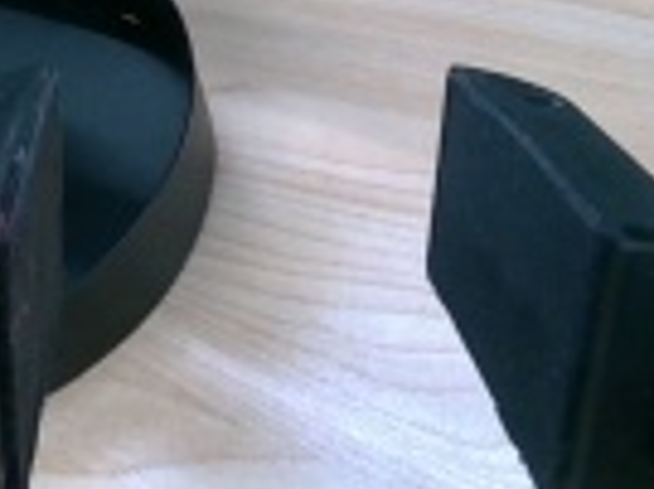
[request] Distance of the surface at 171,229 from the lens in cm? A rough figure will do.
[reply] ~25 cm.
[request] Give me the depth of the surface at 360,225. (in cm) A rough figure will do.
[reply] ~27 cm.
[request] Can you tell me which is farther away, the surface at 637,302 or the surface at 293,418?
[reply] The surface at 293,418.
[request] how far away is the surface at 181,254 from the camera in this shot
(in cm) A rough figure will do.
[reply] ~26 cm.
